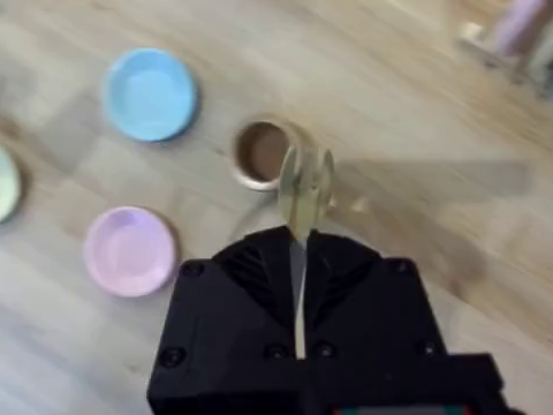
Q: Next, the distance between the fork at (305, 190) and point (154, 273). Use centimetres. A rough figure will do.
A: Approximately 22 cm.
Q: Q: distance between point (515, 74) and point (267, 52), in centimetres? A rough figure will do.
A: Just about 21 cm.
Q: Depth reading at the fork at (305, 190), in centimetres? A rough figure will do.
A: Roughly 20 cm.
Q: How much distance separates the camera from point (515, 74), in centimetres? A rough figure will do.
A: It's about 33 cm away.
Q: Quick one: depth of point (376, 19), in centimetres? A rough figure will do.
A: Somewhere near 35 cm.
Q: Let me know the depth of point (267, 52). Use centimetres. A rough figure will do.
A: That's 36 cm.
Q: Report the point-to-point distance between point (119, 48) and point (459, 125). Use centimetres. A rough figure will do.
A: roughly 30 cm
